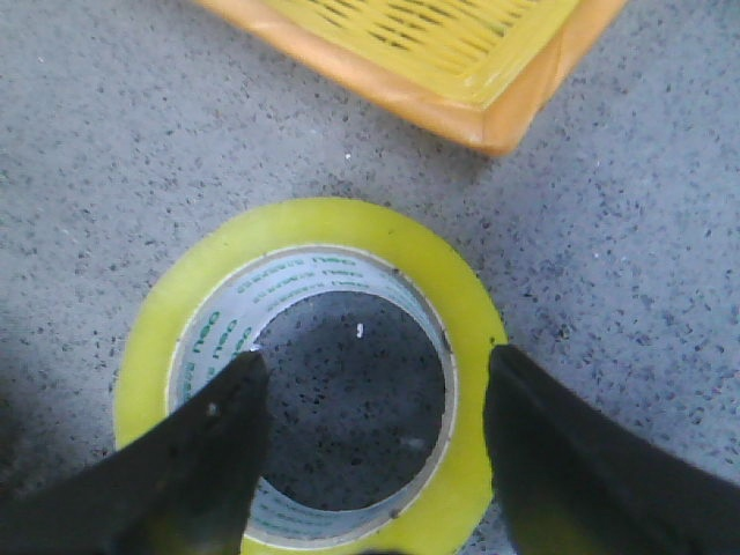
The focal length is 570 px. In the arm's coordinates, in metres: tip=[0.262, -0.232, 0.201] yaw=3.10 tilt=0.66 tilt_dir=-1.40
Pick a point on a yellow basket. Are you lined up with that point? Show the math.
Yellow basket: pixel (466, 68)
Where the gripper would land if lowered straight down: (399, 419)
Gap right in the image ≈ 0.024 m
Gap up in the image ≈ 0.130 m
Image right, in the arm's axes = (cos(yaw), sin(yaw)) = (cos(3.10), sin(3.10)) = (-0.999, 0.042)
Image up, in the arm's axes = (-sin(yaw), cos(yaw)) = (-0.042, -0.999)
Move = gap right × image right + gap up × image up = 0.024 × (-0.999, 0.042) + 0.130 × (-0.042, -0.999) = (-0.029, -0.129) m
Target = tip + move = (0.262, -0.232) + (-0.029, -0.129) = (0.233, -0.361) m
Distance to move = √((-0.029)² + (-0.129)²) = 0.132 m
Lined up (within 0.02 m)? 0.132 ≥ 0.02, so no
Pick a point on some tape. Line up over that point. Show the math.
Tape: pixel (279, 254)
Where the gripper would land if lowered straight down: (399, 419)
Gap right in the image ≈ -0.034 m
Gap up in the image ≈ 0.047 m
Image right, in the arm's axes = (cos(yaw), sin(yaw)) = (cos(3.10), sin(3.10)) = (-0.999, 0.042)
Image up, in the arm's axes = (-sin(yaw), cos(yaw)) = (-0.042, -0.999)
Move = gap right × image right + gap up × image up = -0.034 × (-0.999, 0.042) + 0.047 × (-0.042, -0.999) = (0.032, -0.048) m
Target = tip + move = (0.262, -0.232) + (0.032, -0.048) = (0.294, -0.280) m
Distance to move = √(0.032² + (-0.048)²) = 0.058 m
Lined up before moving (within 0.02 m)? 0.058 ≥ 0.02, so no
